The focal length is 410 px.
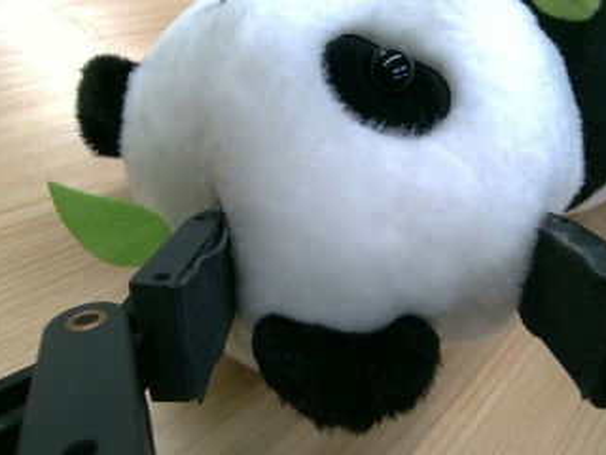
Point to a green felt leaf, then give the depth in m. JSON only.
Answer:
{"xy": [106, 224], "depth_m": 0.145}

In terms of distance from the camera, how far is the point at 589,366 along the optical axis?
0.214 feet

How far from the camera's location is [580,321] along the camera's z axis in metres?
0.067

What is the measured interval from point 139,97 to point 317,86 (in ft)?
0.151

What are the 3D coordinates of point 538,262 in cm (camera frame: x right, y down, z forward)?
(4.7, 0.7, 7.8)

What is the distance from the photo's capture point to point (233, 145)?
9.0 cm

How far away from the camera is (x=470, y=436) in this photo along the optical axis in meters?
0.140

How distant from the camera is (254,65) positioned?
3.50 inches

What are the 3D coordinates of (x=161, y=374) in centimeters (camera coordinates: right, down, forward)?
(-2.4, 2.5, 7.2)

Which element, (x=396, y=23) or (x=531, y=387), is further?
(x=531, y=387)

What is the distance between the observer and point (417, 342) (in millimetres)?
77

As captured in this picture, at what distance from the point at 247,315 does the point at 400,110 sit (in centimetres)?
5.5

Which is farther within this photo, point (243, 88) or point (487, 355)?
point (487, 355)

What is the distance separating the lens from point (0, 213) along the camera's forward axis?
154 mm

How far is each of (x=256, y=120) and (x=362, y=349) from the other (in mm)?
53

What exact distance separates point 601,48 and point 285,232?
9.4cm

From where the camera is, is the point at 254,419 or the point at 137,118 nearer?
the point at 137,118

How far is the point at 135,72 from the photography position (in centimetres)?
10.5
